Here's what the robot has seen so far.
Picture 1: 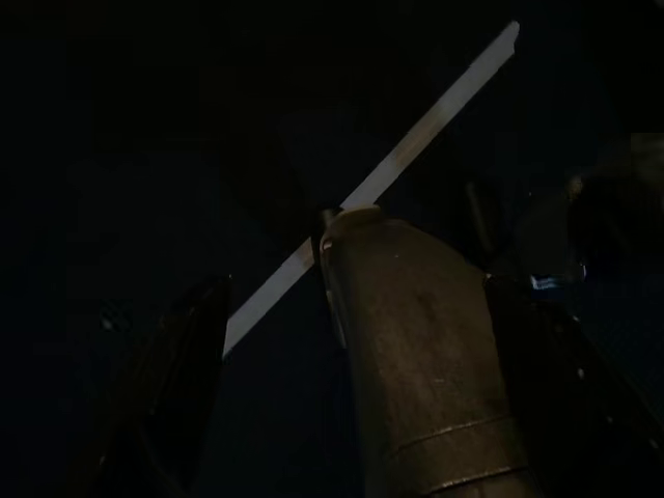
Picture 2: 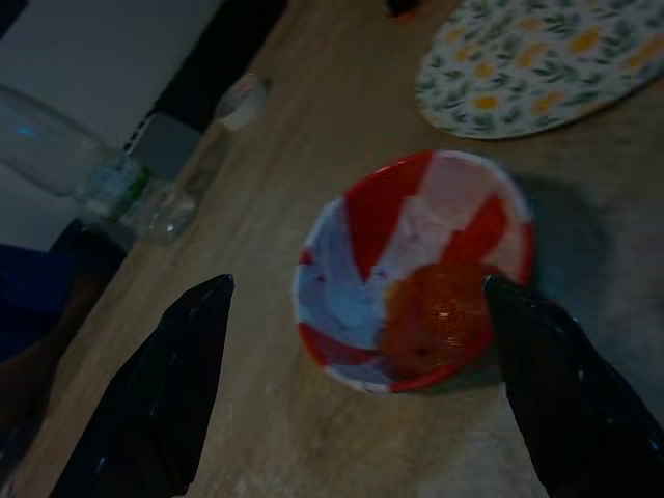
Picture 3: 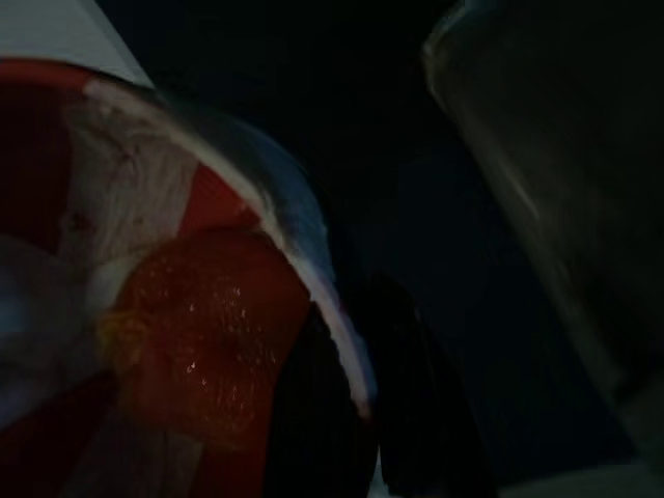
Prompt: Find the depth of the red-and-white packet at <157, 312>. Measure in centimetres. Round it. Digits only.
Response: 13

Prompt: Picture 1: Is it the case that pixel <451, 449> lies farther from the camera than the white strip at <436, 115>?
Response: no

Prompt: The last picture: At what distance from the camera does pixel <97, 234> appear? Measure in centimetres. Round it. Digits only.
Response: 14

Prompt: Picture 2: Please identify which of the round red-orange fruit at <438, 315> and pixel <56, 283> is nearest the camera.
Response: round red-orange fruit at <438, 315>

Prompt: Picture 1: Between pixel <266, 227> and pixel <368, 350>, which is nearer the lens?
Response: pixel <368, 350>

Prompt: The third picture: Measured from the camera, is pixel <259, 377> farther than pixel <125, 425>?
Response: no

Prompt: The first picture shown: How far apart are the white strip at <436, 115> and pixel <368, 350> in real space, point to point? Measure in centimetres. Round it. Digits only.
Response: 57

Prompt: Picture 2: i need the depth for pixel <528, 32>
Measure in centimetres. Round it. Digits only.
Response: 30

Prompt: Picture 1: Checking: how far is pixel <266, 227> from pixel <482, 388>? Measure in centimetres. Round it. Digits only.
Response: 55

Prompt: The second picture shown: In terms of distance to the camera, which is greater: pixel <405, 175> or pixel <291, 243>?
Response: pixel <291, 243>

